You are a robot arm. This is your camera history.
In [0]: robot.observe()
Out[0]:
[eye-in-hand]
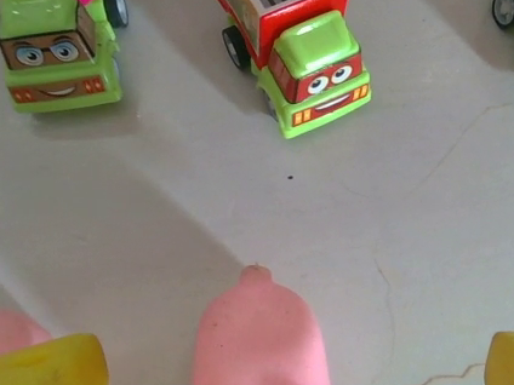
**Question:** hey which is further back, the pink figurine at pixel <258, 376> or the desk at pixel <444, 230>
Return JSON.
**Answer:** {"answer": "desk"}

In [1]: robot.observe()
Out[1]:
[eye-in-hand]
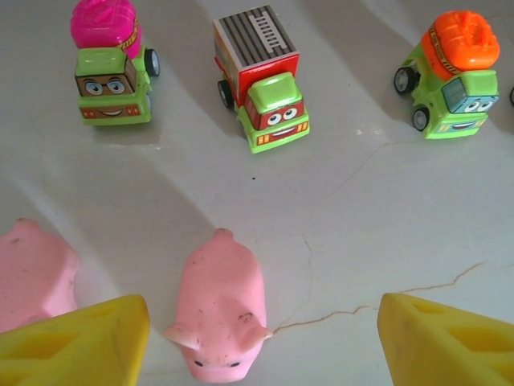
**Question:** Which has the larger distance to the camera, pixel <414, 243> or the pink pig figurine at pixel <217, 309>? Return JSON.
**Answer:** {"answer": "pixel <414, 243>"}

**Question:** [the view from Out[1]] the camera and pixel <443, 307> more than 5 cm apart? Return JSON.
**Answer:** {"answer": true}

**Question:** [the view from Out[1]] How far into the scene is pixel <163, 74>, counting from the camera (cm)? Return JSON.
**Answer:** {"answer_cm": 16.0}

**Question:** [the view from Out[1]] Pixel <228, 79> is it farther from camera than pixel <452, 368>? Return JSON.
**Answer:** {"answer": true}

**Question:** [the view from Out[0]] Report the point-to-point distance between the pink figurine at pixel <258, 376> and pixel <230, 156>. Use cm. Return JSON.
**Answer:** {"answer_cm": 6.4}

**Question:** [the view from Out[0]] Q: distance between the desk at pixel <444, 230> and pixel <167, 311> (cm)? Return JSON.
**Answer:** {"answer_cm": 7.9}

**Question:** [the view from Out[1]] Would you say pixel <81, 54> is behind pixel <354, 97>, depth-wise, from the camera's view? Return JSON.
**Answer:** {"answer": false}

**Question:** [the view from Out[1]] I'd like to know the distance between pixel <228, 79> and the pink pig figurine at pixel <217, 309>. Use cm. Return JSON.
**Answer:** {"answer_cm": 9.6}

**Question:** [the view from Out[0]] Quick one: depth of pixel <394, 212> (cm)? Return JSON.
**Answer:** {"answer_cm": 13.4}

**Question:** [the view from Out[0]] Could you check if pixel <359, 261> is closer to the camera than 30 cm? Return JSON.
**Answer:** {"answer": true}

